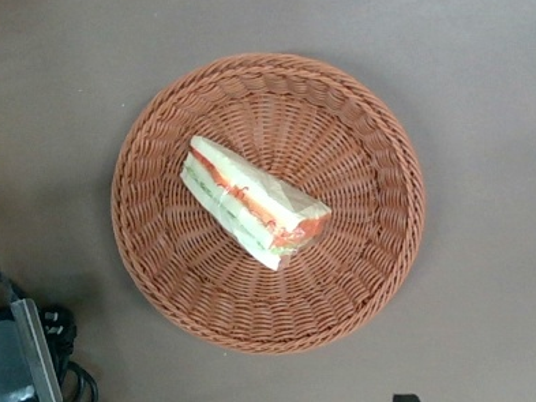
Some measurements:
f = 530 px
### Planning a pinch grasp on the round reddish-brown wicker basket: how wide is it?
about 29.6 centimeters

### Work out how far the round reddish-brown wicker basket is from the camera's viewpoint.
about 51.9 centimeters

